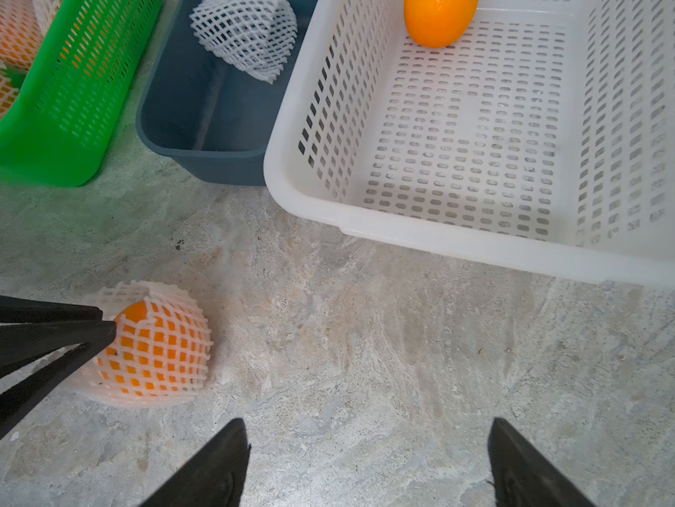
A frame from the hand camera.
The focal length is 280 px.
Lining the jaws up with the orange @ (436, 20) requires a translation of 7.0 cm right and 16.8 cm up.
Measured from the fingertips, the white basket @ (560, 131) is 31.4 cm away.
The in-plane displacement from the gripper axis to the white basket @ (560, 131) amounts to 18.8 cm right and 7.5 cm up.
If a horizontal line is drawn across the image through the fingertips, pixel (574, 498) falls below it.
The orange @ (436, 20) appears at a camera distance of 28.7 cm.
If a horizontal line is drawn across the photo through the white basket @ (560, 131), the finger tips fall below it.
